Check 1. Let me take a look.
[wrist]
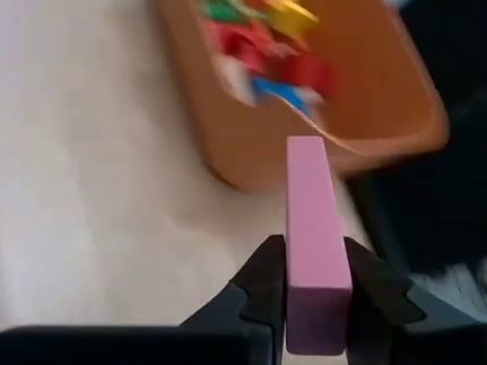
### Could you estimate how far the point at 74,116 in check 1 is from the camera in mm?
~262 mm

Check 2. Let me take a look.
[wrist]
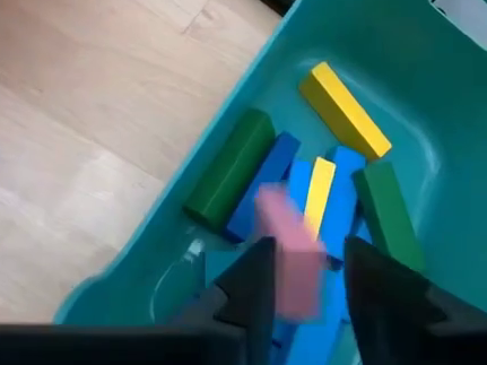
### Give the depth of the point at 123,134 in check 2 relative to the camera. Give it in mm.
~229 mm

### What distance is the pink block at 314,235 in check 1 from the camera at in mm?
~87 mm

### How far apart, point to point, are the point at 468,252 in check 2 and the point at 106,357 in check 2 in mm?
~245 mm

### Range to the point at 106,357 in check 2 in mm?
~37 mm

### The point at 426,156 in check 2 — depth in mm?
~281 mm

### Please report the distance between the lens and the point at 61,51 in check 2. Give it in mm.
~232 mm

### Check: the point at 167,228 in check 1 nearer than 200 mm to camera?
no

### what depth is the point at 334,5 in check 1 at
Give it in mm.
~370 mm

